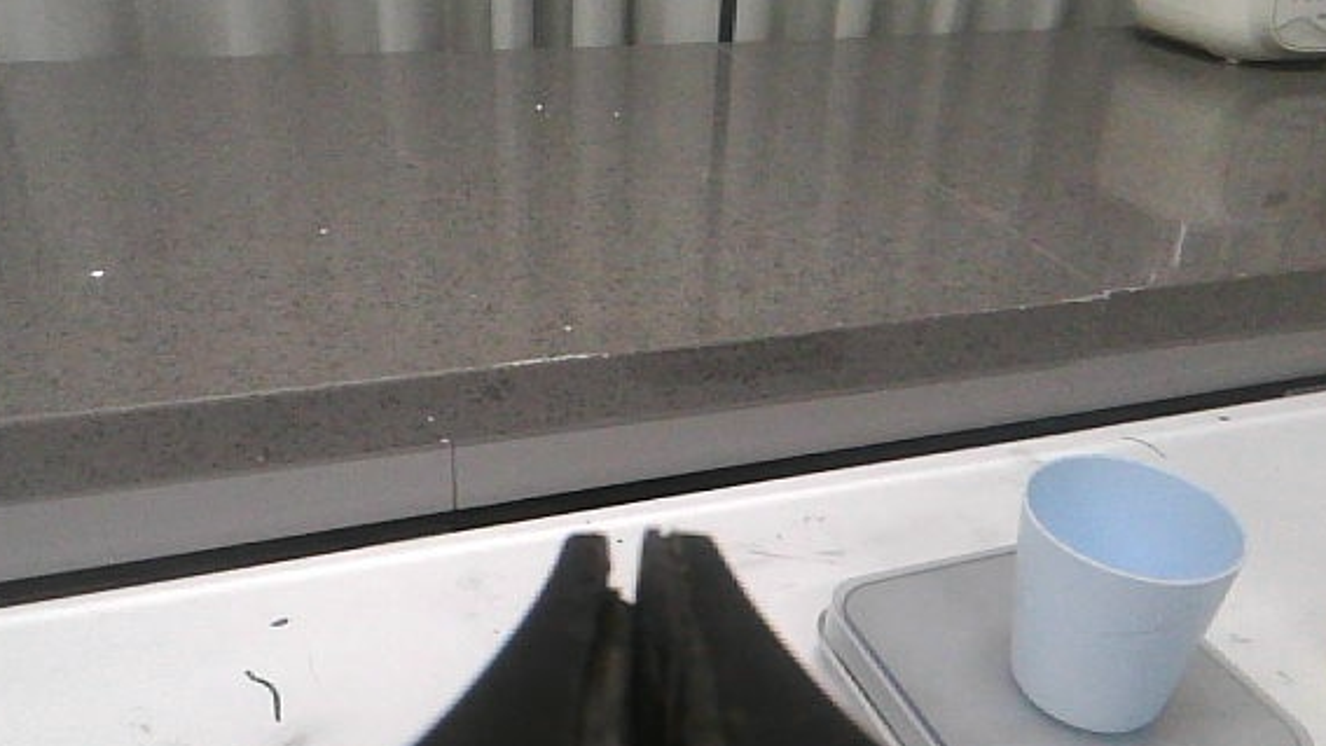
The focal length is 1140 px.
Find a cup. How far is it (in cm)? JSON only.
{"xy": [1123, 590], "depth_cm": 38.9}
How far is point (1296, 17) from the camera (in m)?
1.12
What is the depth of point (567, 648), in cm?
9.6
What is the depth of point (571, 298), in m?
0.63
